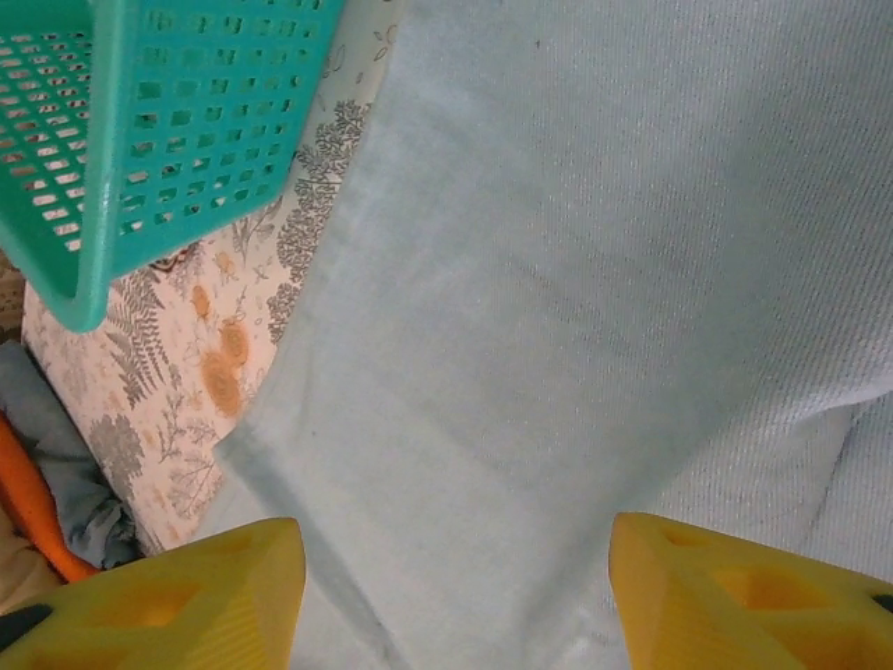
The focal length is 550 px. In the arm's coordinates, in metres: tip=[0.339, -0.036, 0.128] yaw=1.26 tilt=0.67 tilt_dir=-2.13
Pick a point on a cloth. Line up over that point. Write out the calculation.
Cloth: pixel (596, 296)
Where the gripper would land: (665, 360)
Gap right in the picture ≈ -0.025 m
Gap up in the picture ≈ 0.018 m
Picture right, in the arm's axes = (cos(yaw), sin(yaw)) = (cos(1.26), sin(1.26)) = (0.306, 0.952)
Picture up, in the arm's axes = (-sin(yaw), cos(yaw)) = (-0.952, 0.306)
Move = gap right × picture right + gap up × picture up = -0.025 × (0.306, 0.952) + 0.018 × (-0.952, 0.306) = (-0.025, -0.018) m
Goal = tip + move = (0.339, -0.036) + (-0.025, -0.018) = (0.314, -0.054) m
Distance to move = √((-0.025)² + (-0.018)²) = 0.031 m
Lined up before the move (within 0.02 m)? 0.031 ≥ 0.02, so no
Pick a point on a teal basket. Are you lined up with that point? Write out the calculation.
Teal basket: pixel (154, 115)
Where the gripper would land: (665, 360)
Gap right in the picture ≈ -0.144 m
Gap up in the picture ≈ 0.081 m
Picture right, in the arm's axes = (cos(yaw), sin(yaw)) = (cos(1.26), sin(1.26)) = (0.306, 0.952)
Picture up, in the arm's axes = (-sin(yaw), cos(yaw)) = (-0.952, 0.306)
Move = gap right × picture right + gap up × picture up = -0.144 × (0.306, 0.952) + 0.081 × (-0.952, 0.306) = (-0.121, -0.112) m
Goal = tip + move = (0.339, -0.036) + (-0.121, -0.112) = (0.218, -0.148) m
Distance to move = √((-0.121)² + (-0.112)²) = 0.165 m
Lined up (within 0.02 m)? 0.165 ≥ 0.02, so no
